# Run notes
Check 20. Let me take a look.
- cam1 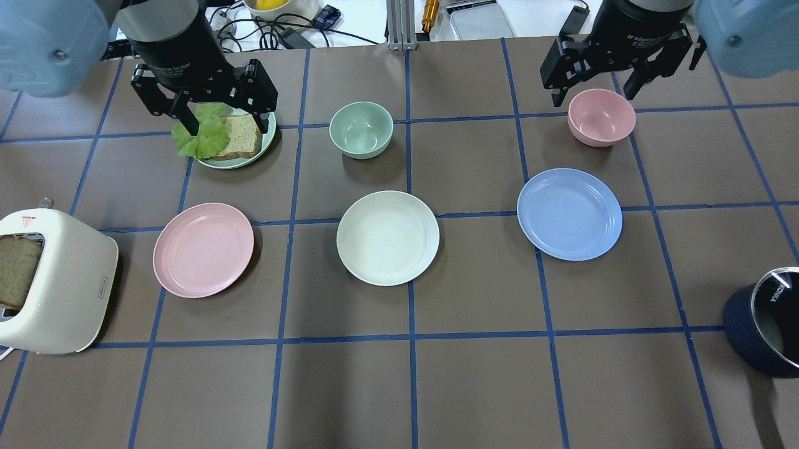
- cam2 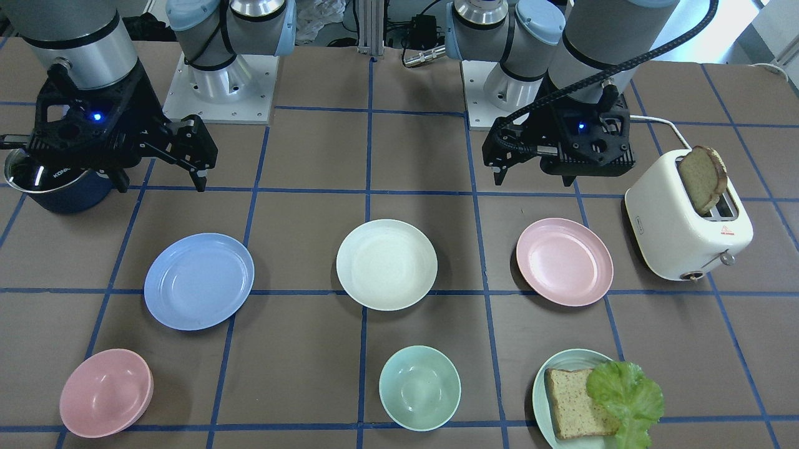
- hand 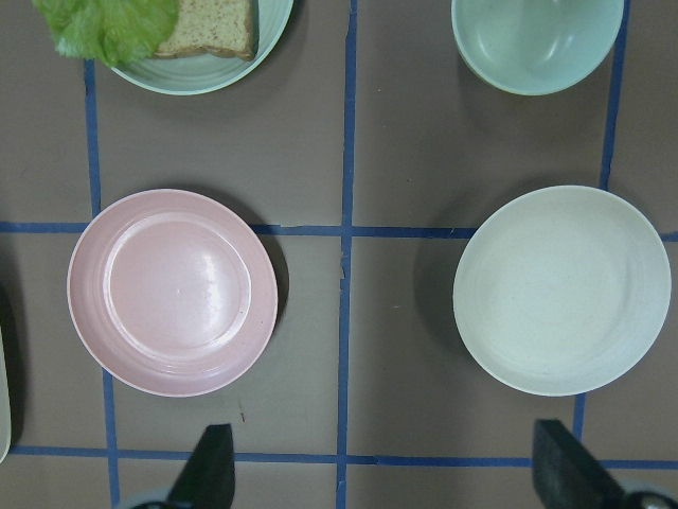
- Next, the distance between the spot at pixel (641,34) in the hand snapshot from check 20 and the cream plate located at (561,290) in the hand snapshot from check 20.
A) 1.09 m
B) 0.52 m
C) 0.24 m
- C
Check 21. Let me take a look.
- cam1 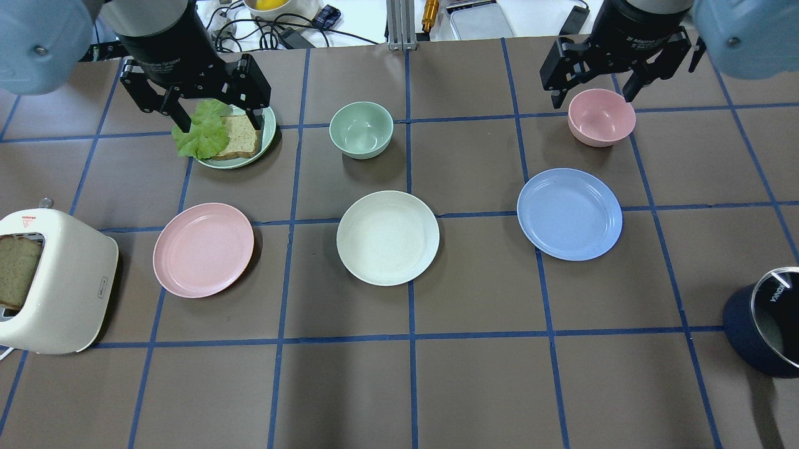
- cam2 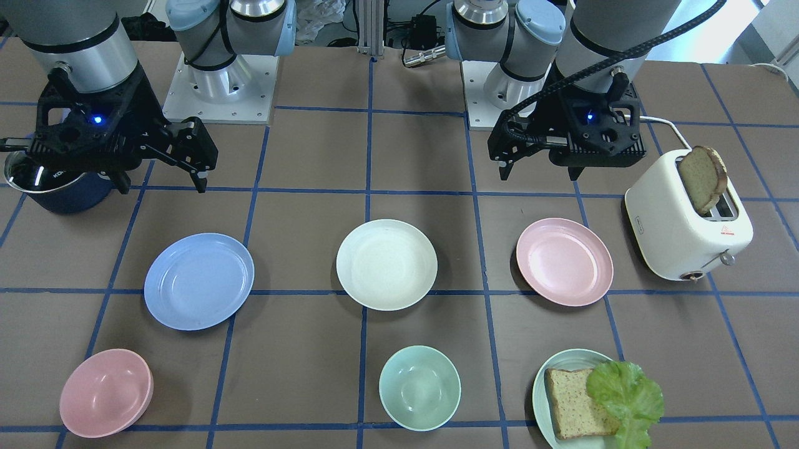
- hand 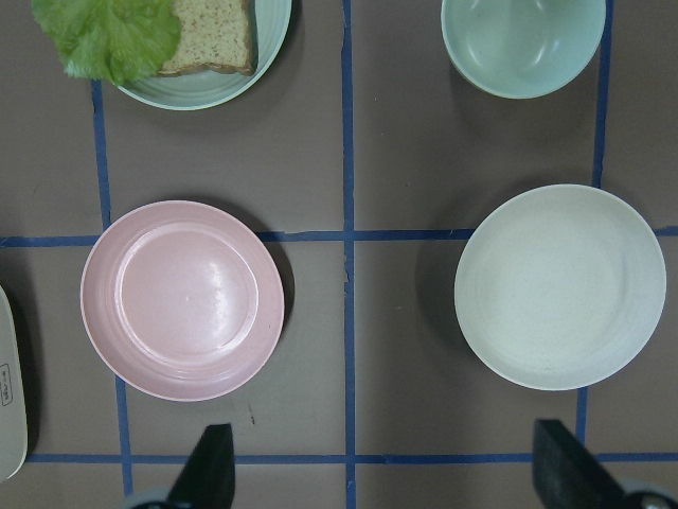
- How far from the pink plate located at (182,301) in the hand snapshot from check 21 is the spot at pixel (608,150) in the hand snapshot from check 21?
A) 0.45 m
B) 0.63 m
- A
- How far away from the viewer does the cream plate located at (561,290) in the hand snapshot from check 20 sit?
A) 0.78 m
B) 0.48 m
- B
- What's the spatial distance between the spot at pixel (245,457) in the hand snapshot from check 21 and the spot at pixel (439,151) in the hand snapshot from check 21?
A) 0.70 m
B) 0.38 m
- B
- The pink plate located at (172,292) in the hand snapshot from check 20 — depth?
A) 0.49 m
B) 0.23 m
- A
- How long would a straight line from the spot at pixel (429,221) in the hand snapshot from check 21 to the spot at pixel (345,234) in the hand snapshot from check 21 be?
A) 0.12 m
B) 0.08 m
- B
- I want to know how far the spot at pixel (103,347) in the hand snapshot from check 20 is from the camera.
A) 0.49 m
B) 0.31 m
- A
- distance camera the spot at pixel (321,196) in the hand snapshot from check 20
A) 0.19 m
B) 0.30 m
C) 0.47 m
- C
